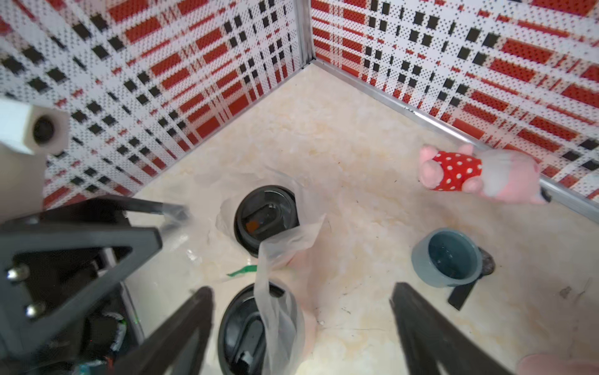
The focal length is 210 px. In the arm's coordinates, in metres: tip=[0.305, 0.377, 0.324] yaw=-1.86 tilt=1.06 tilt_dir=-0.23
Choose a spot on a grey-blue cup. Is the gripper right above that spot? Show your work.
Grey-blue cup: pixel (446, 255)
Going straight down, the gripper lands at: (321, 326)
Offset right in the image ≈ 0.221 m
Offset up in the image ≈ 0.097 m
Image right, in the arm's axes = (cos(yaw), sin(yaw)) = (cos(-1.86), sin(-1.86)) = (-0.285, -0.958)
Image up, in the arm's axes = (-sin(yaw), cos(yaw)) = (0.958, -0.285)
Move = offset right × image right + offset up × image up = 0.221 × (-0.285, -0.958) + 0.097 × (0.958, -0.285) = (0.030, -0.239) m
Target = tip + move = (0.305, 0.377) + (0.030, -0.239) = (0.335, 0.138) m
Distance to move = √(0.030² + (-0.239)²) = 0.241 m
Lined up (within 0.02 m)? 0.241 ≥ 0.02, so no
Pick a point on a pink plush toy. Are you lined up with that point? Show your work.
Pink plush toy: pixel (502, 175)
Going straight down, the gripper lands at: (321, 326)
Offset right in the image ≈ 0.315 m
Offset up in the image ≈ 0.199 m
Image right, in the arm's axes = (cos(yaw), sin(yaw)) = (cos(-1.86), sin(-1.86)) = (-0.285, -0.958)
Image up, in the arm's axes = (-sin(yaw), cos(yaw)) = (0.958, -0.285)
Move = offset right × image right + offset up × image up = 0.315 × (-0.285, -0.958) + 0.199 × (0.958, -0.285) = (0.101, -0.358) m
Target = tip + move = (0.305, 0.377) + (0.101, -0.358) = (0.406, 0.019) m
Distance to move = √(0.101² + (-0.358)²) = 0.372 m
Lined up (within 0.02 m)? 0.372 ≥ 0.02, so no
